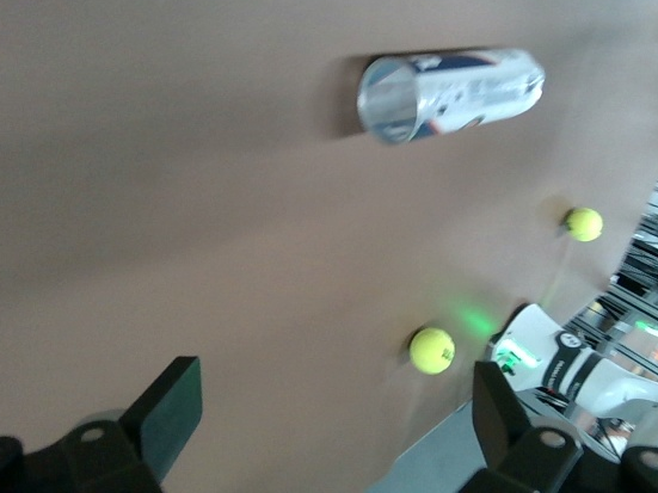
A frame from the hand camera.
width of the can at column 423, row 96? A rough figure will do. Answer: about 7 cm
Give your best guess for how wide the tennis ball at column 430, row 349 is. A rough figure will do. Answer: about 7 cm
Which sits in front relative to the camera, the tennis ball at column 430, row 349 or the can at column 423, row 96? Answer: the can
